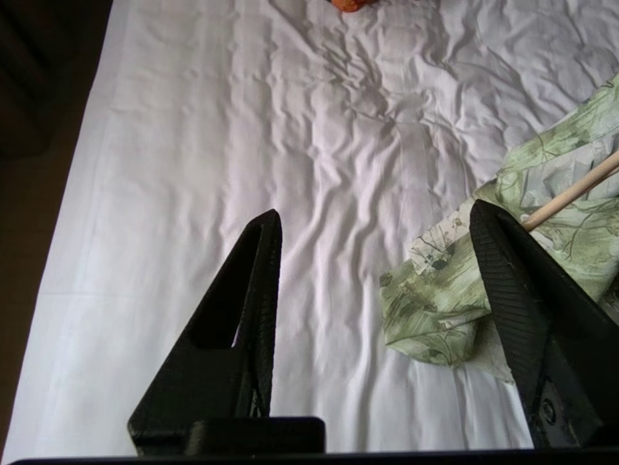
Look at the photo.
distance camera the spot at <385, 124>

Estimated at 25.6 inches.

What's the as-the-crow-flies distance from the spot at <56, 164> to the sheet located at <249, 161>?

Straight line: 36.9 inches.

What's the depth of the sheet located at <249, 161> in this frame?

Somewhere near 24.4 inches.

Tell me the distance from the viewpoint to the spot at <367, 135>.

Estimated at 25.3 inches.

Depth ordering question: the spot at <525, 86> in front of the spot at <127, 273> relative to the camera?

No.

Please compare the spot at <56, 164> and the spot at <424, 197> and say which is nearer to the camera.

Looks like the spot at <424, 197>.

